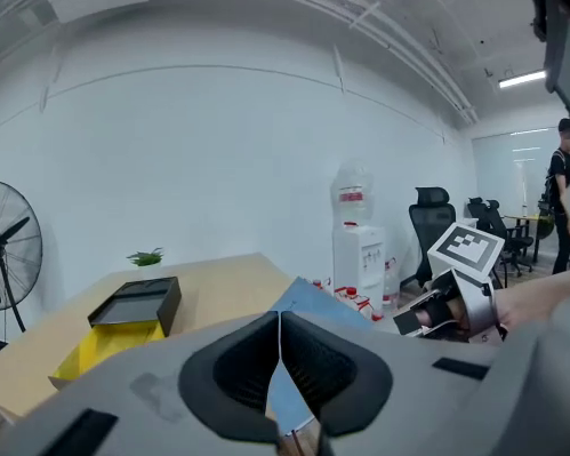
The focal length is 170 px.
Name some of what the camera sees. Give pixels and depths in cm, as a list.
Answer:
- box (137, 305): 35.3 cm

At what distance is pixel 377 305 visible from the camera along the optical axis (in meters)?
1.237

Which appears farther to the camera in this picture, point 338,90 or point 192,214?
point 338,90

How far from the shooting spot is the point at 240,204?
42.20 inches

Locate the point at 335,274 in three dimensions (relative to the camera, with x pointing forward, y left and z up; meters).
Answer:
(1.384, -0.418, -0.388)

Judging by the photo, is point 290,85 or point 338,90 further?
point 338,90

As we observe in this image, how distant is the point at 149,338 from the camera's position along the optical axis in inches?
11.89

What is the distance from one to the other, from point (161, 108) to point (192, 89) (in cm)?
24.0

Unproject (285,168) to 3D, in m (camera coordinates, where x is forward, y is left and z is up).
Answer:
(1.171, -0.002, 0.416)

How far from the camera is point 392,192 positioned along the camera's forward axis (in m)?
1.639

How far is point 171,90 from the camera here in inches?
32.65

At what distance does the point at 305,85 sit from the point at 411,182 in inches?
63.24

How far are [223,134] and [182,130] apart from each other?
263 millimetres

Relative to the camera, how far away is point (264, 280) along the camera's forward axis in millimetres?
665

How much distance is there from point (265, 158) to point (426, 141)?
2.496 meters

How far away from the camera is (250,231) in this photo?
1.108m

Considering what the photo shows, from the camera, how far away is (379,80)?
155.9cm
